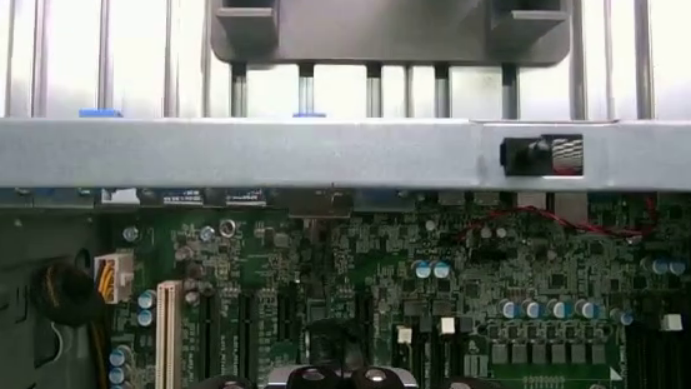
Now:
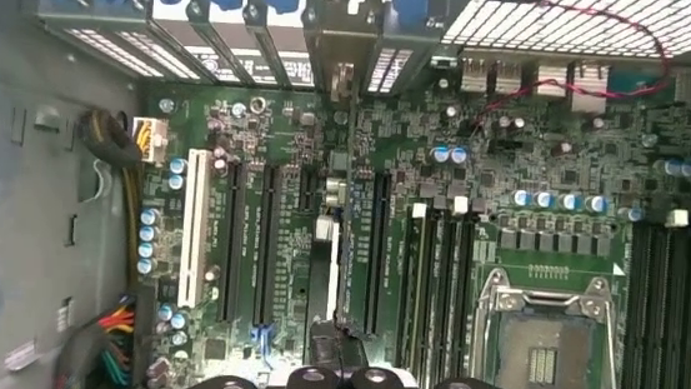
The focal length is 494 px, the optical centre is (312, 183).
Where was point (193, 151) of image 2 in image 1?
[161, 286]
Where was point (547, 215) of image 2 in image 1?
[538, 323]
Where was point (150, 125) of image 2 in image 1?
[113, 264]
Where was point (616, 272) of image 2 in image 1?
[613, 377]
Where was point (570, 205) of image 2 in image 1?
[560, 314]
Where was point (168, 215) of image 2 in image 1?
[138, 352]
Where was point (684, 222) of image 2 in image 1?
[677, 326]
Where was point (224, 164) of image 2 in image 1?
[195, 296]
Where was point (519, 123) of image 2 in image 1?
[500, 233]
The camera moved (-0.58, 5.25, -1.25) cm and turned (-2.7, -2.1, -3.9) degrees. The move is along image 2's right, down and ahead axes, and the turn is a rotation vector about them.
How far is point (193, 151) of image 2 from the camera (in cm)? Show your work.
Same point in image 1: (161, 286)
Lens distortion: small
With the camera's turn undone = (161, 286) rotated by (2.7, 2.1, 3.9) degrees = (176, 251)
Shift in y = 251 - 151 = 100 px
Pixels from centre = 251 - 183 = 68 px
Depth = (focal length * move down - pixels from centre * move ahead) / shift = (494 * 5.25 - 68 * (-1.25)) / 100 = (2593.5 - (-85)) / 100 = 2678.5 / 100 = 26.8 cm
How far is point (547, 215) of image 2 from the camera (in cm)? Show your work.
Same point in image 1: (538, 323)
Lens distortion: small
With the camera's turn undone = (538, 323) rotated by (2.7, 2.1, 3.9) degrees = (548, 316)
Shift in y = 316 - 215 = 101 px
Pixels from centre = 316 - 183 = 133 px
Depth = (focal length * move down - pixels from centre * move ahead) / shift = (494 * 5.25 - 133 * (-1.25)) / 101 = (2593.5 - (-166.25)) / 101 = 2759.75 / 101 = 27.3 cm
